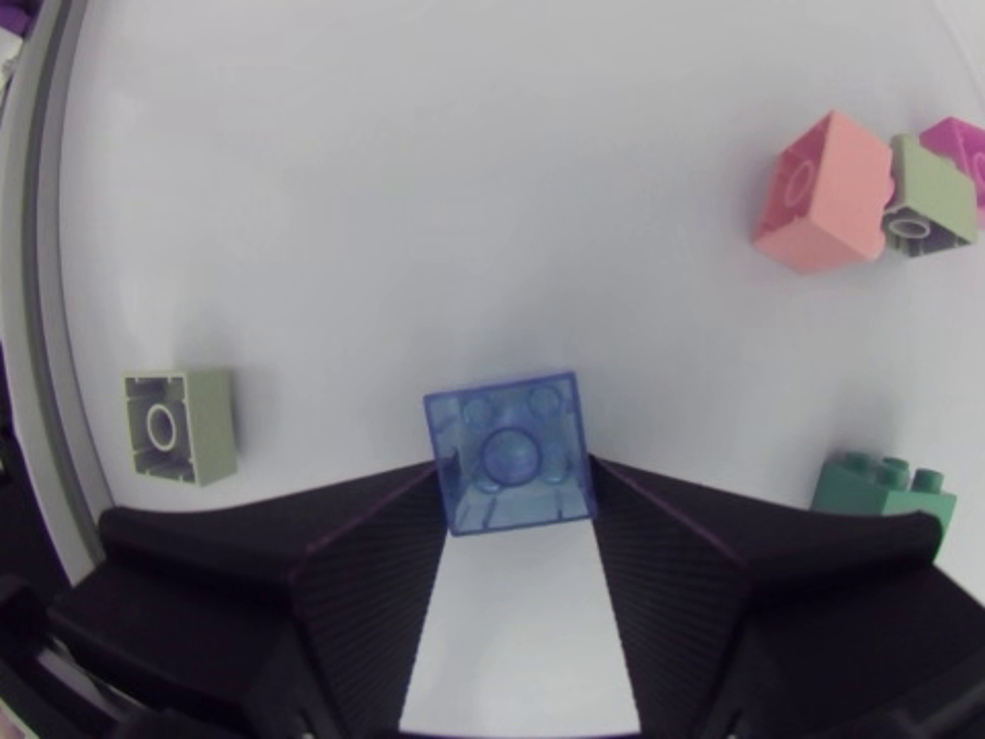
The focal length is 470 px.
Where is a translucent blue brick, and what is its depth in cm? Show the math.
Position in the image: (507, 428)
Opposite edges: (440, 467), (584, 444)
Apparent span = √((584 − 440)² + (467 − 444)²) = 146 px
True span ≈ 3.8 cm
Distance from the camera = focal length × true span ÷ apparent span = 470 × 3.8 ÷ 146 = 12.2 cm
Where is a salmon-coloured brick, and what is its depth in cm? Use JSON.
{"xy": [830, 187], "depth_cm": 8.1}
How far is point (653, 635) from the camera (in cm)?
7.8
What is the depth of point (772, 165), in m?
0.111
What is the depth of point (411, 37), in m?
0.116
